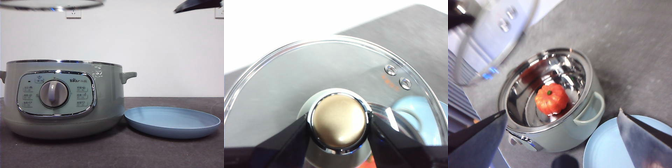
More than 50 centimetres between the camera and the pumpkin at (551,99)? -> no
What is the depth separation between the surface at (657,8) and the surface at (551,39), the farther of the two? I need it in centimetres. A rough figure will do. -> around 15 centimetres
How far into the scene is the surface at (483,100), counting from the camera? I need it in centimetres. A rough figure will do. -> around 63 centimetres
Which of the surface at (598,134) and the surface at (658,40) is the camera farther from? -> the surface at (658,40)
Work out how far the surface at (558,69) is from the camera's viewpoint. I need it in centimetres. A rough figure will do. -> around 44 centimetres
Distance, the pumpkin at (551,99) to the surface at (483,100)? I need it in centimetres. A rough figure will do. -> around 40 centimetres
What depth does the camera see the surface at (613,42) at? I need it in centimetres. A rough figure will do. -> around 54 centimetres
